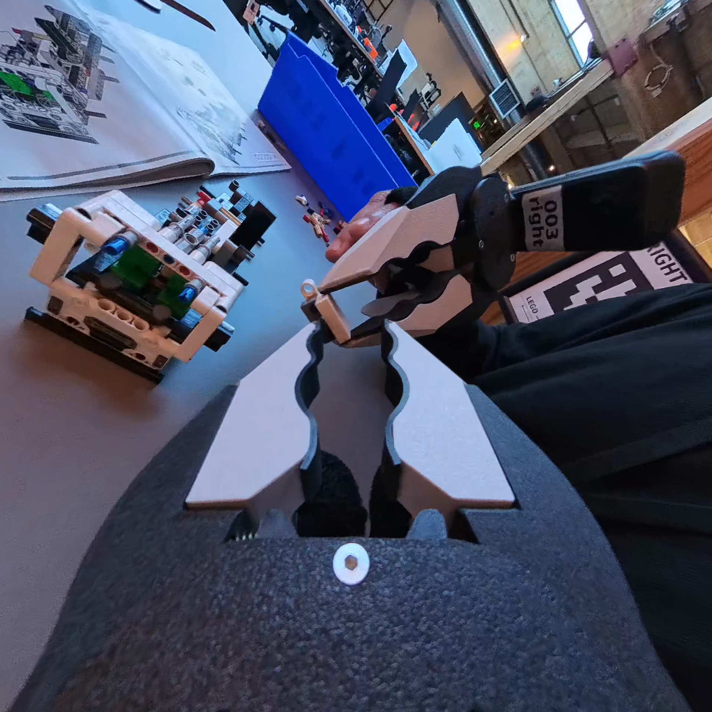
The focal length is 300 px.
When the open instruction booklet located at (x=115, y=127) and the blue bin located at (x=327, y=127) are compared by distance to the camera, the closer is the open instruction booklet.
Between the grey table located at (x=57, y=443) and the partly built lego model located at (x=131, y=281), the one lying at greater depth is the partly built lego model.
The distance from the partly built lego model located at (x=131, y=281) to the grey table located at (x=57, y=443) is 3 in.
The spot at (x=180, y=171) is at a depth of 10 in.
